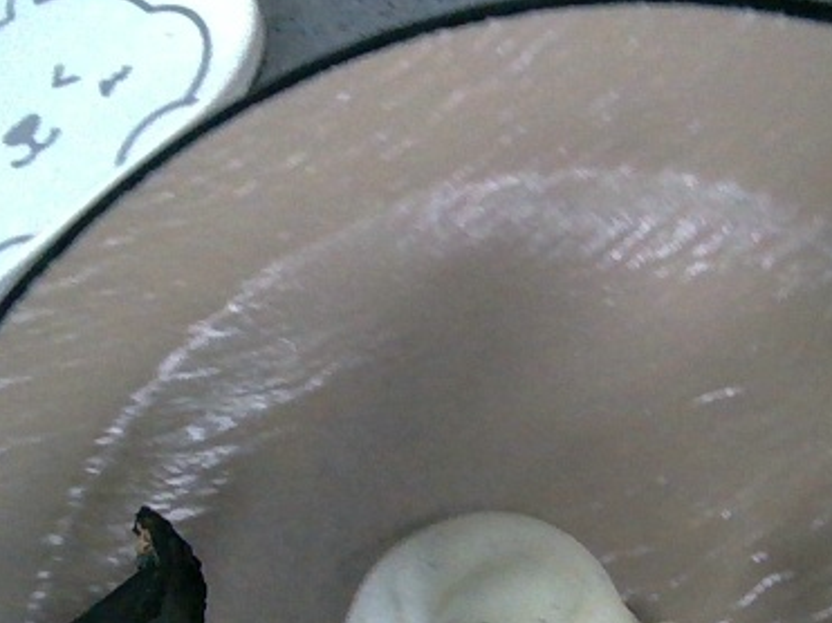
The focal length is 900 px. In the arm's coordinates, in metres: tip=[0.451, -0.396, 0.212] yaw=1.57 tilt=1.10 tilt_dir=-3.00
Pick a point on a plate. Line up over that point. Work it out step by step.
Plate: pixel (761, 299)
Spot straight below the gripper: (571, 597)
Gap right in the picture ≈ 0.030 m
Gap up in the picture ≈ 0.052 m
Picture right, in the arm's axes = (cos(yaw), sin(yaw)) = (cos(1.57), sin(1.57)) = (0.001, 1.000)
Picture up, in the arm's axes = (-sin(yaw), cos(yaw)) = (-1.000, 0.001)
Move = gap right × picture right + gap up × picture up = 0.030 × (0.001, 1.000) + 0.052 × (-1.000, 0.001) = (-0.052, 0.030) m
Target = tip + move = (0.451, -0.396) + (-0.052, 0.030) = (0.399, -0.366) m
Distance to move = √((-0.052)² + 0.030²) = 0.060 m
Lined up before moving (within 0.02 m)? 0.060 ≥ 0.02, so no
